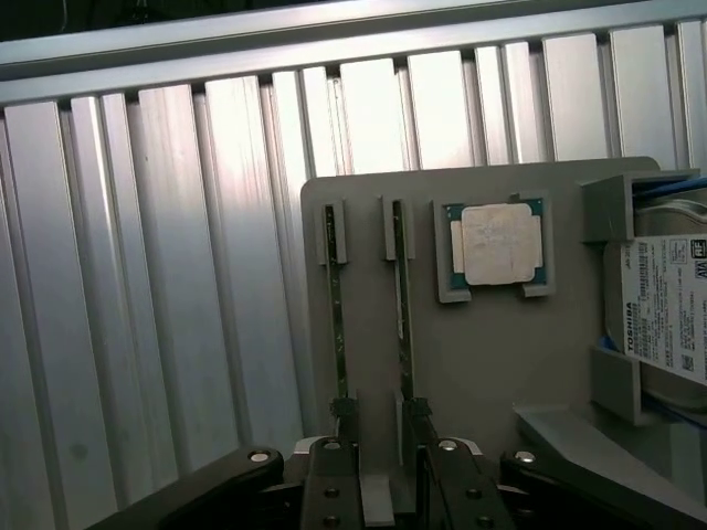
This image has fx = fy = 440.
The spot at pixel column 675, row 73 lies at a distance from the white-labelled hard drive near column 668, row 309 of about six inches.
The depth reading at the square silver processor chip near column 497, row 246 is nine inches.
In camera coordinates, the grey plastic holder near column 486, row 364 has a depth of ten inches.
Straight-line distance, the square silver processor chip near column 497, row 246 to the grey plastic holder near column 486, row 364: three inches.
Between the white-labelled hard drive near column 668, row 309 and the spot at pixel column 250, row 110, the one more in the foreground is the white-labelled hard drive near column 668, row 309.
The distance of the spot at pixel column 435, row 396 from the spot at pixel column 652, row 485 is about four inches.
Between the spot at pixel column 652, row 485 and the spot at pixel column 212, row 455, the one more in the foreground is the spot at pixel column 652, row 485.
